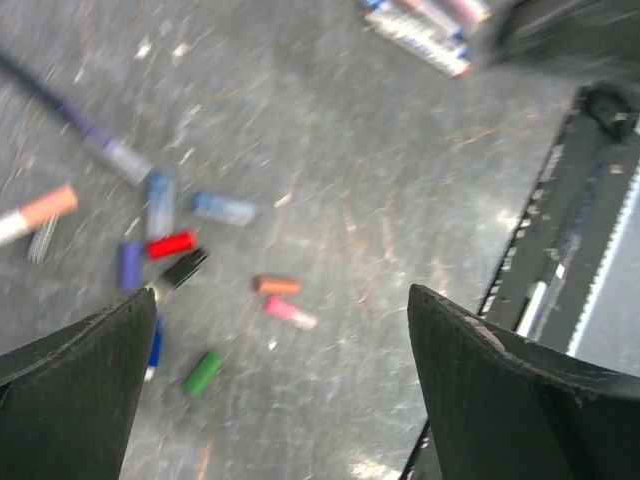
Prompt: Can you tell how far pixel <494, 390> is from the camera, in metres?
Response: roughly 0.090 m

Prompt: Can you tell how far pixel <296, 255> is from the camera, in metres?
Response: roughly 0.330 m

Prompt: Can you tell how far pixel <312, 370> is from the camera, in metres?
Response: roughly 0.334 m

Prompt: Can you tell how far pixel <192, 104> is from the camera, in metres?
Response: roughly 0.298 m

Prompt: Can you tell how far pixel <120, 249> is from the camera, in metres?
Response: roughly 0.276 m

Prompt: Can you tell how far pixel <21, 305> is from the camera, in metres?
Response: roughly 0.251 m

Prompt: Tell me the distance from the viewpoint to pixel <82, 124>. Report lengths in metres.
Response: roughly 0.266 m

